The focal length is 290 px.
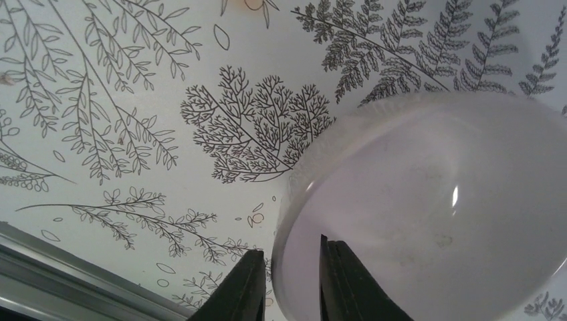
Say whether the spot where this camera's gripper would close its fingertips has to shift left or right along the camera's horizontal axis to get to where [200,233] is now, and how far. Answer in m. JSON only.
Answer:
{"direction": "left", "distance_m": 0.045}

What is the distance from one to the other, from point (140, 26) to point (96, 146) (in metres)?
0.053

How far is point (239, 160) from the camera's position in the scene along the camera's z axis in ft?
0.428

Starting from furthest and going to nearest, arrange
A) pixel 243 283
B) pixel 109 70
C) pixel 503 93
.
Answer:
1. pixel 503 93
2. pixel 109 70
3. pixel 243 283

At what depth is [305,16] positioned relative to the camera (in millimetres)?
107

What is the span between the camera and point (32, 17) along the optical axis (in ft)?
0.318

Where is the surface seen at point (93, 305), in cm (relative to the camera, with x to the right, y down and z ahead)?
(-11.7, 8.7, 17.3)

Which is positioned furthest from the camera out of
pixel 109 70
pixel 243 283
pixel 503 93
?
pixel 503 93

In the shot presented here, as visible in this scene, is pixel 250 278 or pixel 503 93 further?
pixel 503 93

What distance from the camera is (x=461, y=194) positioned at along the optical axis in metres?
0.139

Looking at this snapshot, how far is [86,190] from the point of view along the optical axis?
0.420 feet

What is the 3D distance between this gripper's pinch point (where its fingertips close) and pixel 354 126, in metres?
0.060

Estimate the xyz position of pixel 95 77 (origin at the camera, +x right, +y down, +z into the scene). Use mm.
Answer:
(-71, -32, 108)

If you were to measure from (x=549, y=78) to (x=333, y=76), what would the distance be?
102mm

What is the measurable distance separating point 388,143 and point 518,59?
6.9 centimetres

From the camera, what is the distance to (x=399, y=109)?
0.117 m

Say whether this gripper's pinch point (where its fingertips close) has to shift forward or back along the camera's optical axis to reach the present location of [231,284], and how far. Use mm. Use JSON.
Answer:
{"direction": "back", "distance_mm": 30}

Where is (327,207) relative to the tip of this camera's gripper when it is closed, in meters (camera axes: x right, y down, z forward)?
(0.018, -0.013, 0.038)

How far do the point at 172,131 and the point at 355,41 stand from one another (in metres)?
0.083

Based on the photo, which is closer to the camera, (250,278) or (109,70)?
(250,278)

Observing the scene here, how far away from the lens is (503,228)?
0.451 ft

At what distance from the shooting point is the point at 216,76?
4.44 inches

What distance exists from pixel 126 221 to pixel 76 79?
6.7cm

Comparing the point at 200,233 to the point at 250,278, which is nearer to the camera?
the point at 250,278

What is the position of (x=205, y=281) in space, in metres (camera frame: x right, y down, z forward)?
(-0.045, 0.067, 0.162)

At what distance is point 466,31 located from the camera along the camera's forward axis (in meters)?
0.116

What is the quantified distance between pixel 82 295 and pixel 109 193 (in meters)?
0.090
